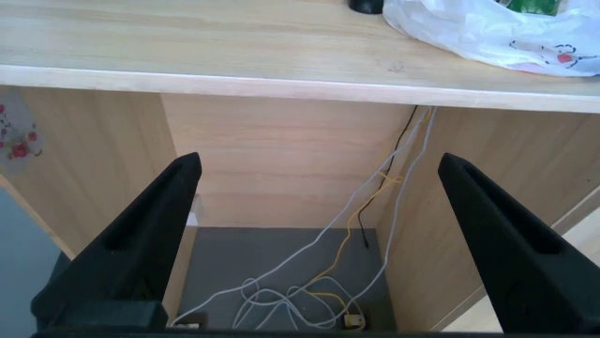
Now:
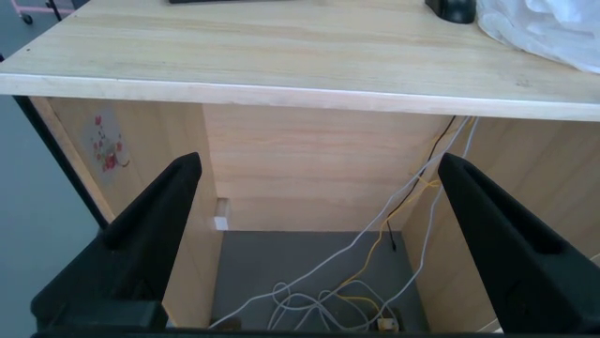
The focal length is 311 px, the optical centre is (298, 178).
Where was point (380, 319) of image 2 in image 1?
[346, 315]
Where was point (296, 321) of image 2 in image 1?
[263, 316]
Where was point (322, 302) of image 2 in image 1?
[290, 298]
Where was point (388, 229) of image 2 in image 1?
[360, 226]
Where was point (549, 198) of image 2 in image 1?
hidden
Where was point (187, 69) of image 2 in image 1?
[48, 56]
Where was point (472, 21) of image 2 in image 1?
[381, 11]
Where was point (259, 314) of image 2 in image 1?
[225, 309]
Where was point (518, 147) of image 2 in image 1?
[468, 142]
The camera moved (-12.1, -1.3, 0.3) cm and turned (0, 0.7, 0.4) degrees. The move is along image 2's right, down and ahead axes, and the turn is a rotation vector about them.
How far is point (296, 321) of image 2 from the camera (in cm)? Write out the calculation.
Match in image 1: (263, 316)
Lens distortion: small
Without the rotation = (263, 316) rotated by (0, -0.7, -0.4) degrees = (260, 316)
Disparity in x = 260 - 296 = -36 px
Pixels from centre = 260 - 298 = -38 px
Depth = (focal length * move right - pixels from centre * move ahead) / disparity = (311 * (-12.1) - (-38) * 0.3) / (-36) = (-3763.1 - (-11.4)) / (-36) = -3751.7 / (-36) = 104.2 cm
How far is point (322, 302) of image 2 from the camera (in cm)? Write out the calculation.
Match in image 1: (290, 298)
Lens distortion: small
Without the rotation = (290, 298) rotated by (0, -0.7, -0.4) degrees = (287, 298)
Disparity in x = 287 - 322 = -35 px
Pixels from centre = 287 - 298 = -11 px
Depth = (focal length * move right - pixels from centre * move ahead) / disparity = (311 * (-12.1) - (-11) * 0.3) / (-35) = (-3763.1 - (-3.3)) / (-35) = -3759.8 / (-35) = 107.4 cm
